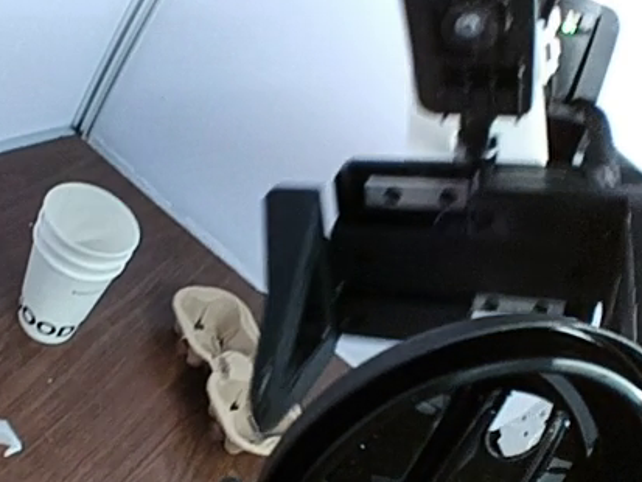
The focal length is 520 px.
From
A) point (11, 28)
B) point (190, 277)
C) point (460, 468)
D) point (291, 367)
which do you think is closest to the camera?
point (460, 468)

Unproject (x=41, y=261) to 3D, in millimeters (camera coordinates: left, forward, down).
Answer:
(231, 391, 18)

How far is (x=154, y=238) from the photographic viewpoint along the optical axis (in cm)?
67.8

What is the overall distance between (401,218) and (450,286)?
0.031 m

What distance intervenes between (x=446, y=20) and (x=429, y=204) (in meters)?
0.072

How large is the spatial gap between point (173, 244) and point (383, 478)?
2.097 feet

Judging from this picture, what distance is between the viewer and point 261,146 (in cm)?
74.0

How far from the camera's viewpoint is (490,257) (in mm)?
177

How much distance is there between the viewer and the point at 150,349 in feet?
1.745

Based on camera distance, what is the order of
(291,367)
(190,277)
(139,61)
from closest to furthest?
1. (291,367)
2. (190,277)
3. (139,61)

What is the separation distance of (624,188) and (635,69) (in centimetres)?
55.5

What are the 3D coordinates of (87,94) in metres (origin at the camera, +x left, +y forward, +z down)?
(0.370, 0.757, -0.236)

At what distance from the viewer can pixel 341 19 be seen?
0.656m

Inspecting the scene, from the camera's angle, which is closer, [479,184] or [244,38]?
[479,184]

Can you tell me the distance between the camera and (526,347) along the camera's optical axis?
7.7 centimetres

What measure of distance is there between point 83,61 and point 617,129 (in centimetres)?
75.4

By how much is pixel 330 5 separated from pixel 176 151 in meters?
0.322

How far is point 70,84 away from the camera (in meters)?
0.700

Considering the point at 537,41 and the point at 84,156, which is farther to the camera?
the point at 84,156

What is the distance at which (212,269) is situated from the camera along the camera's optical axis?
70.9 cm

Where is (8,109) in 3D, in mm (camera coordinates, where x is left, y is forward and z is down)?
(420, 605, -179)

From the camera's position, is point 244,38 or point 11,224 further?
point 244,38

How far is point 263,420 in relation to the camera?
13.4 cm
